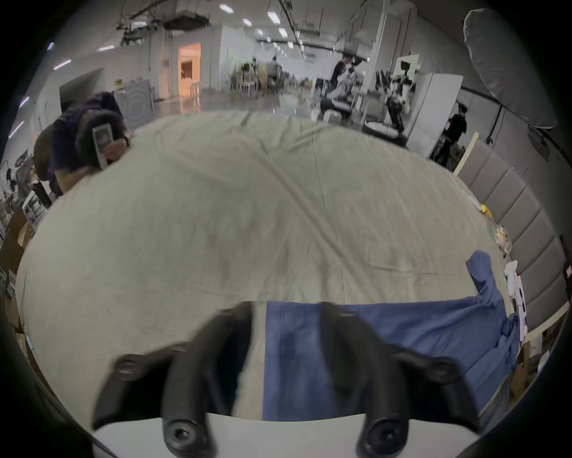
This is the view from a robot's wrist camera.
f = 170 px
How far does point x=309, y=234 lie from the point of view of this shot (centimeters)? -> roughly 23.5 centimeters
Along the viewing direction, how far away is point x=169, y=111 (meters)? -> roughly 2.898 meters
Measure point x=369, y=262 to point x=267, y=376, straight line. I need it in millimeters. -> roughly 190 millimeters
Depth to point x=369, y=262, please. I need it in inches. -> roughly 8.6 inches
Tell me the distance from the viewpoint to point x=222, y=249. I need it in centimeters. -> roughly 20.1 centimeters
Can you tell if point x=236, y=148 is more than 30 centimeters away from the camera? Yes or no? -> yes
